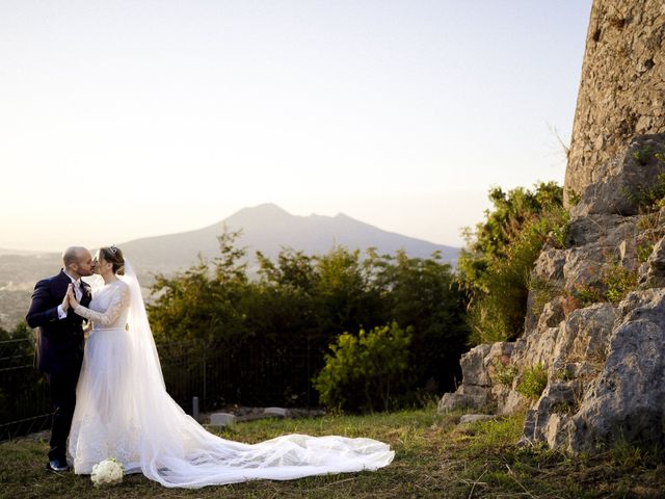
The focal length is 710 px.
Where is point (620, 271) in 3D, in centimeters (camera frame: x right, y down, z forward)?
(343, 27, 844)

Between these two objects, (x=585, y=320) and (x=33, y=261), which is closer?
(x=585, y=320)

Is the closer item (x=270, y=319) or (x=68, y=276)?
(x=68, y=276)

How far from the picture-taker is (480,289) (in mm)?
14320

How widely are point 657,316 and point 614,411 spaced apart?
3.44ft

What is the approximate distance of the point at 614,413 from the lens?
255 inches

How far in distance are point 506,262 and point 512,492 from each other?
6.49 m

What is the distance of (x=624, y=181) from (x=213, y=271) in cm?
995

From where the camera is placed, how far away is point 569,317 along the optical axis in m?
8.20

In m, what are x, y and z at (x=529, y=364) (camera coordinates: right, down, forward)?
(2.61, 1.52, 9.39)

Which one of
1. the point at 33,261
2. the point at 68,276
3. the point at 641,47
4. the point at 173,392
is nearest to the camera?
the point at 68,276

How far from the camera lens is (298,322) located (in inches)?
642

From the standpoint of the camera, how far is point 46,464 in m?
8.06

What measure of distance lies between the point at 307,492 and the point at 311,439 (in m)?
1.81

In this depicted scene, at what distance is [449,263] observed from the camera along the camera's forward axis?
16984 mm

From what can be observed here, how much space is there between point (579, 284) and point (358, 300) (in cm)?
772

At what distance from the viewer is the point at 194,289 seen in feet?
54.0

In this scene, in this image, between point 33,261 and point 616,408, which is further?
point 33,261

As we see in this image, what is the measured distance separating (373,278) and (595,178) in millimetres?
6492

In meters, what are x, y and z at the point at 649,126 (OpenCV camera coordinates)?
(4.98, -1.93, 11.12)

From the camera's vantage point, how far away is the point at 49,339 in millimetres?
7727

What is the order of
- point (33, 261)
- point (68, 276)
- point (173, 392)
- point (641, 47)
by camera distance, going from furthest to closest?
point (33, 261) → point (173, 392) → point (641, 47) → point (68, 276)

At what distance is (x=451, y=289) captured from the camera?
54.2 ft
